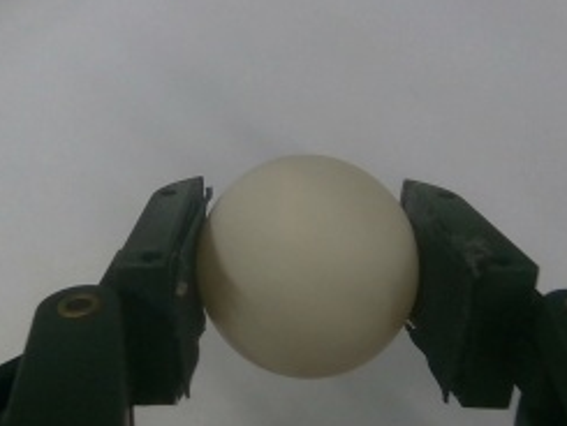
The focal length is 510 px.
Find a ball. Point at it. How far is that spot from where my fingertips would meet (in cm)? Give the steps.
Where the fingertips would meet: at (291, 223), depth ≈ 11.2 cm
Ball: at (308, 258), depth ≈ 7.7 cm
Ahead = object depth - fingertip depth = 7.7 - 11.2 = -3.5 cm
Right of the fingertips ≈ 0.0 cm
Down from the fingertips ≈ 0.3 cm
Total distance = √(ahead² + right² + down²) = √((-3.5)² + 0.0² + 0.3²) = 3.5 cm
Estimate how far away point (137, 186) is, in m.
0.201
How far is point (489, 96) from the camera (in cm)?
22.2
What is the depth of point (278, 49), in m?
0.232
